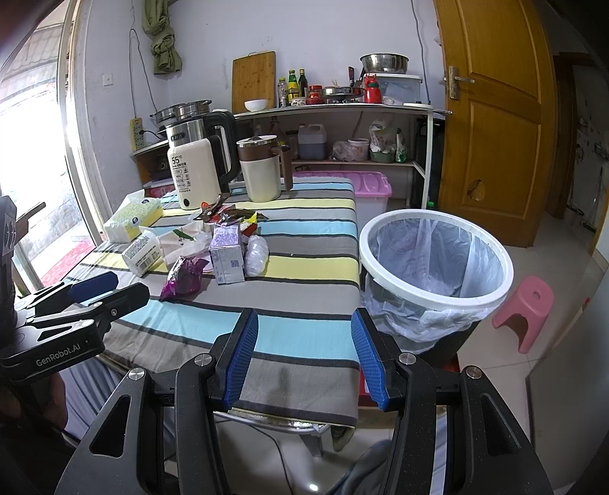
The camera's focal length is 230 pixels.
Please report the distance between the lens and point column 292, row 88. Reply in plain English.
The depth of point column 292, row 88 is 45.7 in.
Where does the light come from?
Bright daylight comes in from the left, overexposing that side of the view.
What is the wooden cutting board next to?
It stands against the wall next to a white bowl on the shelf.
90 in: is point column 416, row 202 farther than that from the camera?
no
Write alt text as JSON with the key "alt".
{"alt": "Wide-angle view of black grippers with blue pads in front of a striped table holding jugs and wrappers, beside a lined bin."}
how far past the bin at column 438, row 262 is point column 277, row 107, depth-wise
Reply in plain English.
Taking the bin at column 438, row 262 as the reference, point column 277, row 107 is farther away by 34.3 in.
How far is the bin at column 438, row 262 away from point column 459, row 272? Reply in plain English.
Straight-line distance, the bin at column 438, row 262 to point column 459, row 272: 2.0 in.
